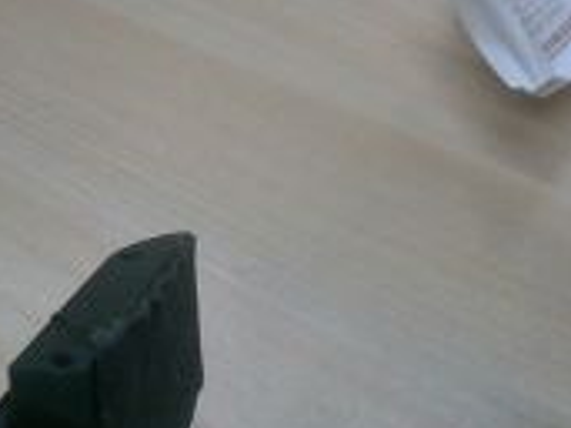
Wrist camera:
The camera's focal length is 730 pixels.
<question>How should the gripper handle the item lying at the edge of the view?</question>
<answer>Move so the whole item is in view first, then grip it gently, since it may be light and easy to crush.</answer>
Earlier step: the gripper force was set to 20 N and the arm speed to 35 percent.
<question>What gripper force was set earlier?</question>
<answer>The gripper force was set to 20 N.</answer>
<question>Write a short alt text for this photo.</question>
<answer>A blurry close-up of a pale wood-grain surface with a dark gripper finger at the lower left and part of a white item at the upper right.</answer>
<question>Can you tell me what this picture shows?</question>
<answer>It shows a mostly bare, light wooden surface, with a black gripper part in one corner and a white printed object partly cut off in the opposite corner.</answer>
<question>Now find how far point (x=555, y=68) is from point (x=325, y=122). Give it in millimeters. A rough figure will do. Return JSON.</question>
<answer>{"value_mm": 51}</answer>
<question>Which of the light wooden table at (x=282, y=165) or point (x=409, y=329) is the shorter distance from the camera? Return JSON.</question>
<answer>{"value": "point (x=409, y=329)"}</answer>
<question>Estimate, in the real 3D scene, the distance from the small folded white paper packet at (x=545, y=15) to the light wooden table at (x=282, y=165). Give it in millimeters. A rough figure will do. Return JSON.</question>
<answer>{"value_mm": 69}</answer>
